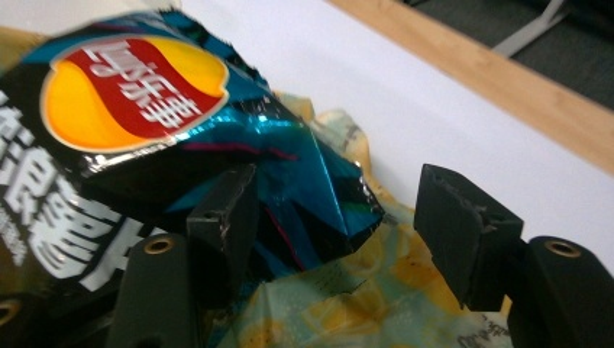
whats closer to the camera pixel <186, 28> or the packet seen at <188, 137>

The packet seen at <188, 137> is closer.

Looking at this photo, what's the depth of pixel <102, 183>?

Close to 8.5 cm.

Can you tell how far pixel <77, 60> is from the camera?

10.4 cm or so.

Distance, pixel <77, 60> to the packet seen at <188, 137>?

Somewhere around 5.4 cm.

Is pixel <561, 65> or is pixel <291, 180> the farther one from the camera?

Pixel <561, 65> is deeper.

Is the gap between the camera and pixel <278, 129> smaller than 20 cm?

Yes

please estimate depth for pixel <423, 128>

Its depth is about 23.5 cm.

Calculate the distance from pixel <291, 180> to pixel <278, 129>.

I'd say 1.8 cm.

